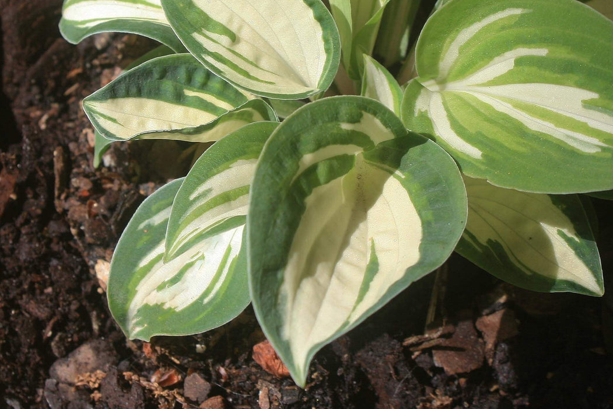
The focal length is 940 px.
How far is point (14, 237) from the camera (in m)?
0.243
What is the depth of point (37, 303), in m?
0.238
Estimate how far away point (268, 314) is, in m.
0.169
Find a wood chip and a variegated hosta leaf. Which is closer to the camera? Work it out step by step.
Wood chip: at (497, 329), depth ≈ 23.6 cm
Variegated hosta leaf: at (547, 94), depth ≈ 18.8 cm
Compare the depths: 18.8 < 23.6
Answer: variegated hosta leaf
